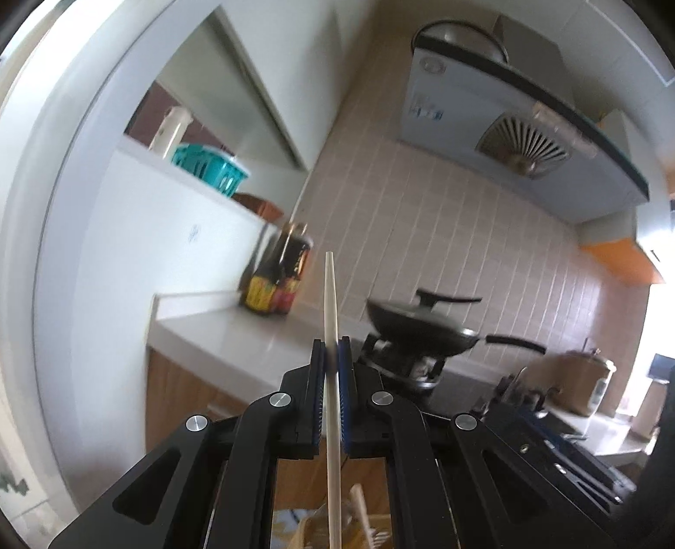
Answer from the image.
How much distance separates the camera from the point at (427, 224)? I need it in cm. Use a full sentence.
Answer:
The point at (427, 224) appears at a camera distance of 94.6cm.
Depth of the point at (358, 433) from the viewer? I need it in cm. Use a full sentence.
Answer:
The distance between the camera and the point at (358, 433) comes out to 6.7cm.
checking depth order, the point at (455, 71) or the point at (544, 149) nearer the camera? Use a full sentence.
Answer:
Between the point at (455, 71) and the point at (544, 149), the lens is nearest to the point at (455, 71).
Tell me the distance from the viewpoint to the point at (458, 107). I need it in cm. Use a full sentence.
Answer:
The point at (458, 107) sits 64.8cm from the camera.
